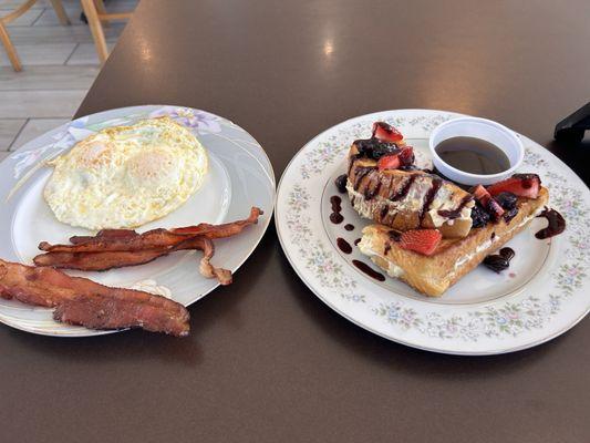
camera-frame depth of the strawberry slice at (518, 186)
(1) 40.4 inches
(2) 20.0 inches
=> (2) 20.0 inches
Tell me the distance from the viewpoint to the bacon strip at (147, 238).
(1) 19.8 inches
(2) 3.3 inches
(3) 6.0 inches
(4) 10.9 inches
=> (1) 19.8 inches
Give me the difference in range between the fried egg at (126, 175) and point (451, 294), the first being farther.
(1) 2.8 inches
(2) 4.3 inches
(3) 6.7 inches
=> (2) 4.3 inches
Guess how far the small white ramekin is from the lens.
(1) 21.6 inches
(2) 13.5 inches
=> (1) 21.6 inches
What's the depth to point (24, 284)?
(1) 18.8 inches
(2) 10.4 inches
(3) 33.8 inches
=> (1) 18.8 inches
